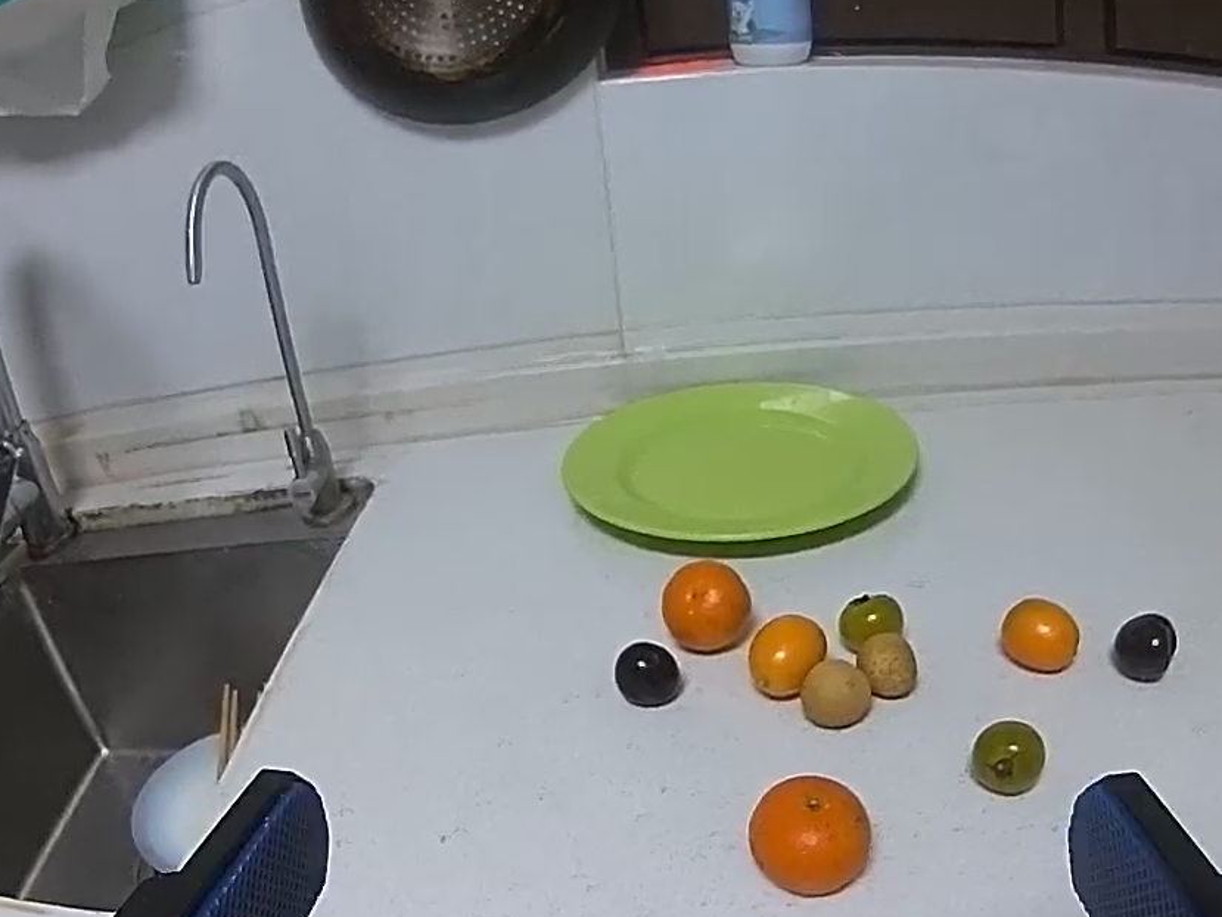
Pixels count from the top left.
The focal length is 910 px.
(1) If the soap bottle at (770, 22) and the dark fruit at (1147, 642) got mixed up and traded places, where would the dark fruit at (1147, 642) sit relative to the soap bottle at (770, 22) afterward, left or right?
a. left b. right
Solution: a
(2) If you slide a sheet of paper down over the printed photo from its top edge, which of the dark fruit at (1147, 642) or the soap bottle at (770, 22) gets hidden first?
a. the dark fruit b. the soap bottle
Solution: b
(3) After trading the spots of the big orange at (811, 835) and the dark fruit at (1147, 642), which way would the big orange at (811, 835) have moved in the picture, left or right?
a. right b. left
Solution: a
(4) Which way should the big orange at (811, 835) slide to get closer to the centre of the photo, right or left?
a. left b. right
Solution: a
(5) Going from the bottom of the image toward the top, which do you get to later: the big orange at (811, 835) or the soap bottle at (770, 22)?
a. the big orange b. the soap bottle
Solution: b
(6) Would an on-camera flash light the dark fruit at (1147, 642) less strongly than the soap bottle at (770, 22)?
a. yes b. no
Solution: b
